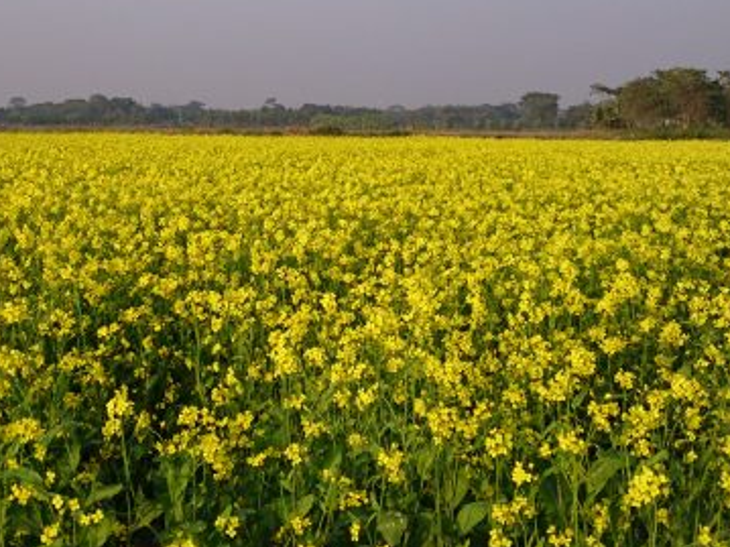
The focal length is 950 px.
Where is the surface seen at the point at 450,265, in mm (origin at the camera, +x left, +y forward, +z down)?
(-692, 7929, -69)

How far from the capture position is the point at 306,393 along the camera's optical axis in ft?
15.8

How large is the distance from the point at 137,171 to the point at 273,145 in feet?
42.5

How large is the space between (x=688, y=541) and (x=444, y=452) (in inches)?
39.1

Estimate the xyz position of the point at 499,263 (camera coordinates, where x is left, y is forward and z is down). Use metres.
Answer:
(-1.06, 7.75, -0.08)

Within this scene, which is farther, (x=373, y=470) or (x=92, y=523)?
(x=373, y=470)

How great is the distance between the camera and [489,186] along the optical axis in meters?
14.4

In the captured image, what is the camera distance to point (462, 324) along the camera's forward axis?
655cm

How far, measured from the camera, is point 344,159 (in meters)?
21.3

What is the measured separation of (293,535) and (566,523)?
3.53ft

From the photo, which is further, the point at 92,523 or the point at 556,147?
the point at 556,147

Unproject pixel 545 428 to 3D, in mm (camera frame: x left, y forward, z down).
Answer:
(-855, 4665, 737)

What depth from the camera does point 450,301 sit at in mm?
6832

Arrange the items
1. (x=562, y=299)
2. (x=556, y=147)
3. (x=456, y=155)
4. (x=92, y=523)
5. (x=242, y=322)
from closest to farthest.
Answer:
(x=92, y=523)
(x=242, y=322)
(x=562, y=299)
(x=456, y=155)
(x=556, y=147)

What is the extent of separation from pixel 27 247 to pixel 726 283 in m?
6.82

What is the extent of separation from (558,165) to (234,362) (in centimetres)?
1518

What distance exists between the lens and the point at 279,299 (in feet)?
25.0

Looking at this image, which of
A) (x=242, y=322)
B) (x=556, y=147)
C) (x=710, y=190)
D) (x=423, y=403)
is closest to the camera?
(x=423, y=403)

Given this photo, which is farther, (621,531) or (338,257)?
(338,257)

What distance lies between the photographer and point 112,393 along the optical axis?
5.64 metres

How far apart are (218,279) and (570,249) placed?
315cm

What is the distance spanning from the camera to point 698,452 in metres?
4.96

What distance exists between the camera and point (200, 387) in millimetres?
5199
